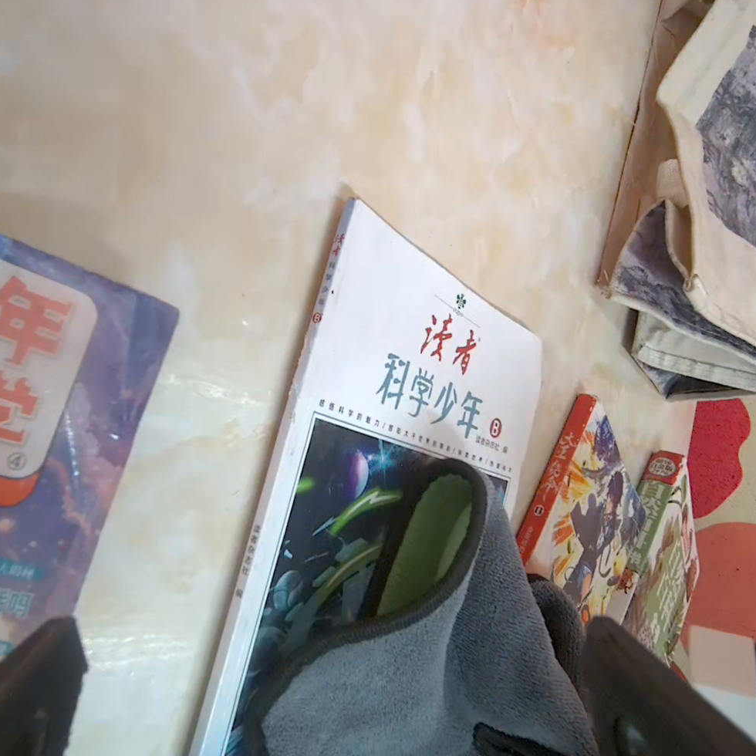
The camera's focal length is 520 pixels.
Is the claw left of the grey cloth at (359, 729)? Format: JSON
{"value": true}

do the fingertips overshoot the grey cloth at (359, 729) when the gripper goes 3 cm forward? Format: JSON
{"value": false}

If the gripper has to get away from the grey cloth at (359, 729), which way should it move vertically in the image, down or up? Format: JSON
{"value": "up"}

